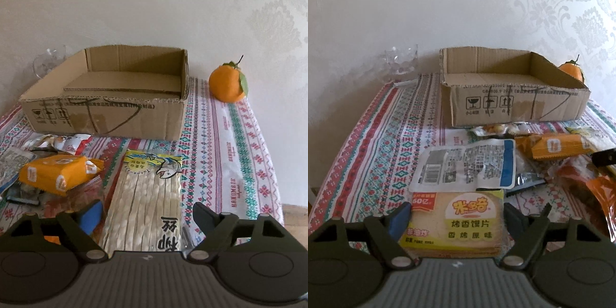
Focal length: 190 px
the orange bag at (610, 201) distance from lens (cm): 15.1
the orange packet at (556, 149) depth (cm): 18.3
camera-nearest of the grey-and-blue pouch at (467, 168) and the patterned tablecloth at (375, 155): grey-and-blue pouch
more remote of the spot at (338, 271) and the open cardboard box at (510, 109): open cardboard box at (510, 109)
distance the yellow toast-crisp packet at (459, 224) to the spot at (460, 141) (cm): 14.7
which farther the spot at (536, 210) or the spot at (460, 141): spot at (460, 141)
